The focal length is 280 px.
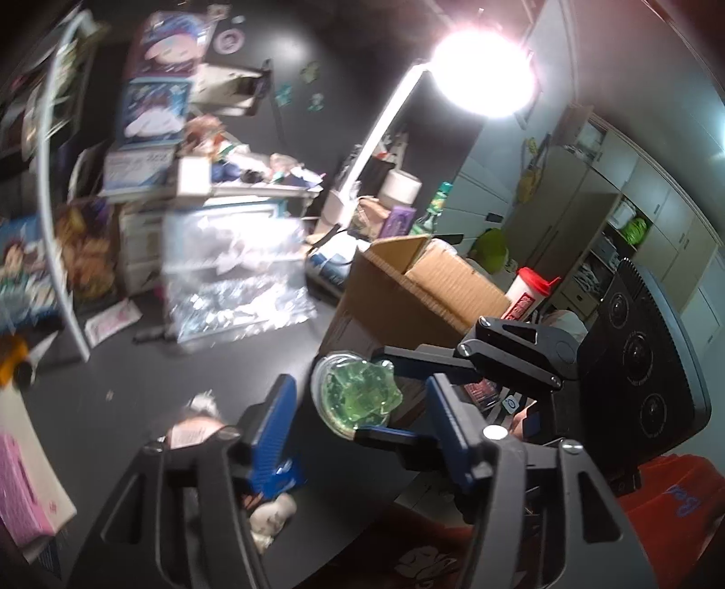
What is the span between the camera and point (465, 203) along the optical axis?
1.07m

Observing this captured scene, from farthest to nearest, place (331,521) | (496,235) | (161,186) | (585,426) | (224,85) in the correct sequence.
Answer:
1. (496,235)
2. (224,85)
3. (161,186)
4. (331,521)
5. (585,426)

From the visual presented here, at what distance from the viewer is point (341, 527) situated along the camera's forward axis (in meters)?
0.21

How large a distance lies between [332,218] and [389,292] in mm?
341

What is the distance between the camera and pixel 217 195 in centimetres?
31.4

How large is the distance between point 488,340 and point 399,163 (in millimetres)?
670

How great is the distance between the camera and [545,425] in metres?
0.12

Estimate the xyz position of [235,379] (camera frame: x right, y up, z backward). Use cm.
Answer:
(-14.9, -8.7, -29.7)

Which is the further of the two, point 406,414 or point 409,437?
point 406,414

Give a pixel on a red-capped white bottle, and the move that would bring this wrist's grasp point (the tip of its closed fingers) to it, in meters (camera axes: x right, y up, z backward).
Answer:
[528,295], offset (0.359, 0.058, -0.387)

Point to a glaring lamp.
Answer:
(485, 73)

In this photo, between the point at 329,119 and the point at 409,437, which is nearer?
the point at 409,437

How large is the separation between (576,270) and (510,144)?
1598 millimetres

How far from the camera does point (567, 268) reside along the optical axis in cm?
215.6

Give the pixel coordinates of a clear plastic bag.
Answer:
(236, 281)

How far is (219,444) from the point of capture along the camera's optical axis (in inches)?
2.84

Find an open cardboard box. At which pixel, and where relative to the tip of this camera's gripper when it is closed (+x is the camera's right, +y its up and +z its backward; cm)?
(408, 290), offset (4.1, 4.8, -10.6)

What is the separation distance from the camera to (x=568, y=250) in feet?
6.90

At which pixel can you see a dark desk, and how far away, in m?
[213,363], 0.299 m

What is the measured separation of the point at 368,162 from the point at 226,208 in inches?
17.38

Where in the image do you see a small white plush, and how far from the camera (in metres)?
(272,521), 0.178 metres

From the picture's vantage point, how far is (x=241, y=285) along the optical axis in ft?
1.17

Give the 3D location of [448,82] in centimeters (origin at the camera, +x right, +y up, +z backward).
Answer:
(15.6, 39.7, -35.6)
